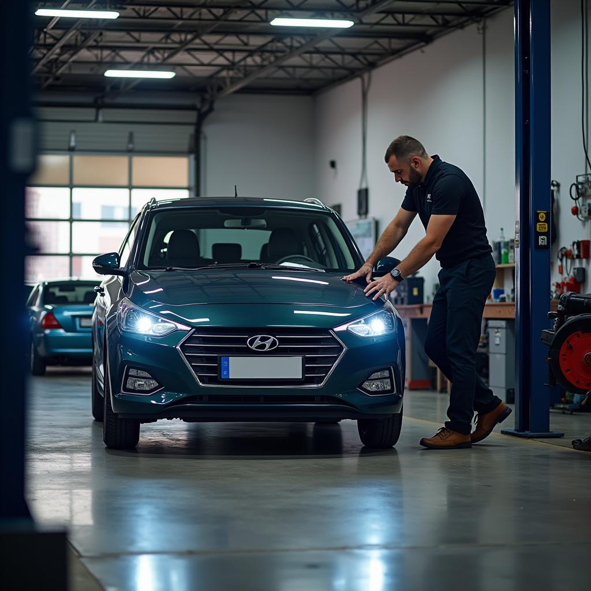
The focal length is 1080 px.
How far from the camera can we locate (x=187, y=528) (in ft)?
13.5

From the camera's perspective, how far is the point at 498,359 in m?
12.1

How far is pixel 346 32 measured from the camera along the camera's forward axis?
1908cm

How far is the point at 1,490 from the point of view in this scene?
276 centimetres

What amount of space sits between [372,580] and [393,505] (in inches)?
52.2

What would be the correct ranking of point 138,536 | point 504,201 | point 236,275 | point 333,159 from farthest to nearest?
point 333,159 > point 504,201 > point 236,275 > point 138,536

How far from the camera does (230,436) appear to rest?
7.30 m

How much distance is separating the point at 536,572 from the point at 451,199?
329 cm

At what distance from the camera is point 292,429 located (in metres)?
7.76

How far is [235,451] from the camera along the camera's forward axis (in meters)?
6.45

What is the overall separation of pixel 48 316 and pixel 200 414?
31.9 ft

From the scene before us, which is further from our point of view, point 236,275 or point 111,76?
point 111,76

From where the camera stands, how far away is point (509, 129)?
601 inches

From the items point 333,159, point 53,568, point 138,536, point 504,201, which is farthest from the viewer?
point 333,159

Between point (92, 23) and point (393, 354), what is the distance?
1392 cm

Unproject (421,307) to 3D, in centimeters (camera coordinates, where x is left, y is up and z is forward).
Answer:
(-165, -16, 1420)

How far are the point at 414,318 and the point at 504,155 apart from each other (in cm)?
282

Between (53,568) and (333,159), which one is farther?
(333,159)

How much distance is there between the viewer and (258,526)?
416cm

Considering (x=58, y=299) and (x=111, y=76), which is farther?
(x=111, y=76)

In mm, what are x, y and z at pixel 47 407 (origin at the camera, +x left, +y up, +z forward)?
(2278, -1029, 9938)

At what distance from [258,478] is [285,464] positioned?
0.56 m

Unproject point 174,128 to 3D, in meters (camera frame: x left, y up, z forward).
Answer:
(2.72, 3.76, 24.39)
